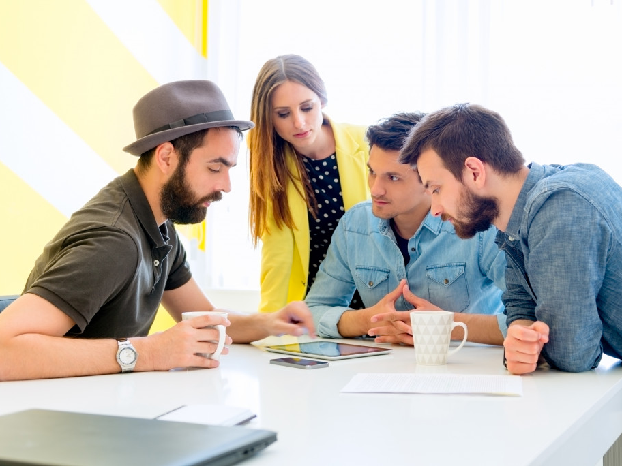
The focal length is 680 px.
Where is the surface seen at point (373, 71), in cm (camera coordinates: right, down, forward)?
(33, -86, 359)

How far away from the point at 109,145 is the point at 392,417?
2.95 metres

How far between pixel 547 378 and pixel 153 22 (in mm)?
3262

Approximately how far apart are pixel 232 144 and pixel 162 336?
0.67 m

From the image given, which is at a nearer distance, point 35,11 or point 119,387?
point 119,387

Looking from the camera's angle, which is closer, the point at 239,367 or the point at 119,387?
the point at 119,387

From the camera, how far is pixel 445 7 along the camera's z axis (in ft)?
11.2

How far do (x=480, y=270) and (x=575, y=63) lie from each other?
1632mm

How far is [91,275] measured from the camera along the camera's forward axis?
1448 mm

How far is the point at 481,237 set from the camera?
6.23 feet

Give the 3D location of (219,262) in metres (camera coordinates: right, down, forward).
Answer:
(-0.53, 0.17, 3.98)

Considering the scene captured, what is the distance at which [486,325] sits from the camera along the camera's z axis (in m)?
1.71

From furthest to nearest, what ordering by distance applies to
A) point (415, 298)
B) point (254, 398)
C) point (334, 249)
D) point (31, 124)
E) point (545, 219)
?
1. point (31, 124)
2. point (334, 249)
3. point (415, 298)
4. point (545, 219)
5. point (254, 398)

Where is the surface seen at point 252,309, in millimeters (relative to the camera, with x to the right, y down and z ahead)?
(-333, 438, 3877)

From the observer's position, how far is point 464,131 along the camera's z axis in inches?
61.1

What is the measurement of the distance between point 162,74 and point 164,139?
230cm

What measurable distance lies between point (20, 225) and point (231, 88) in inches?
59.2

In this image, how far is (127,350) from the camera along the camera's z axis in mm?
1369

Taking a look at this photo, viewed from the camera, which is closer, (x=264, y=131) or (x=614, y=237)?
(x=614, y=237)

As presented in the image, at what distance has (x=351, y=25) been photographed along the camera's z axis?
12.0ft

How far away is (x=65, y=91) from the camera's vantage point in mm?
3279

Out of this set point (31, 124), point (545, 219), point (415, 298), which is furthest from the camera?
point (31, 124)

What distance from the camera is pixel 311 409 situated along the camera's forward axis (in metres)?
1.05
